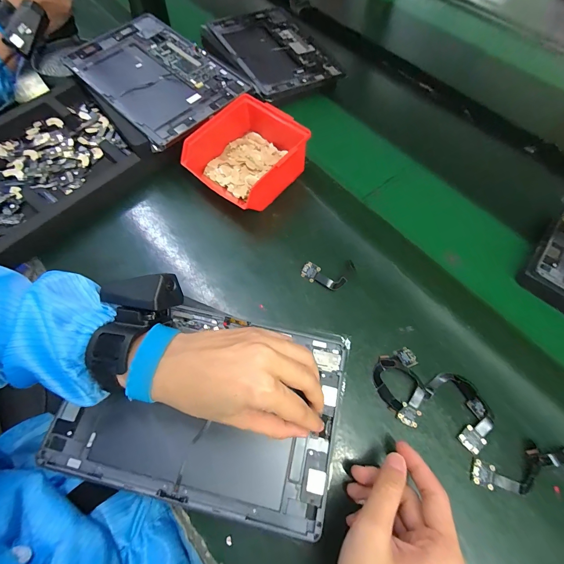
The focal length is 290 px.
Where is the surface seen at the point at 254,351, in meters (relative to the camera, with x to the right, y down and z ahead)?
(-0.020, 0.052, 0.221)

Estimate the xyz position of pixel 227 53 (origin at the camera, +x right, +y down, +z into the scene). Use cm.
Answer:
(-9.6, -40.1, 51.5)

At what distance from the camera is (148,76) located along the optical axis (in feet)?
1.420

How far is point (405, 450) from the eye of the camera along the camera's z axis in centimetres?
26.4

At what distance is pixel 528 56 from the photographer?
71.6 centimetres

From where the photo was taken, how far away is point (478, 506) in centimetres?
27.5

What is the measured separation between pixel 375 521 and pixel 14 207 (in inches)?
20.79

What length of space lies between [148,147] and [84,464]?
36.6 centimetres

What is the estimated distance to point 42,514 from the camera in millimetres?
267

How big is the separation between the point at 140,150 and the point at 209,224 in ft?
0.430

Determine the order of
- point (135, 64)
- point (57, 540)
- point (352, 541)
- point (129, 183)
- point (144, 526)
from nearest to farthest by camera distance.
point (352, 541) < point (57, 540) < point (144, 526) < point (129, 183) < point (135, 64)

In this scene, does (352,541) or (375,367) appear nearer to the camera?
(352,541)

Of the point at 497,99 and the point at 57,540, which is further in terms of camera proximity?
the point at 497,99

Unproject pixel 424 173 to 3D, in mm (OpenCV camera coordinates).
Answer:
(204, -155, 421)

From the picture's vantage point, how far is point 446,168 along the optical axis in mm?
586

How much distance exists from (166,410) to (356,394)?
19.4cm

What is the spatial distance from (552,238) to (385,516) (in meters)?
0.378

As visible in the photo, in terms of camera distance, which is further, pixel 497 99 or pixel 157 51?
pixel 497 99

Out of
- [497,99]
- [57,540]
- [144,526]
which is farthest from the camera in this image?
[497,99]

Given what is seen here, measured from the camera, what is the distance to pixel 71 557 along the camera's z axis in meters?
0.251

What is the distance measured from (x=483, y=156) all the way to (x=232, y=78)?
448 millimetres

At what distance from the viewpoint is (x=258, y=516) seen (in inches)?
9.71

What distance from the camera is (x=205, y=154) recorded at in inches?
16.00
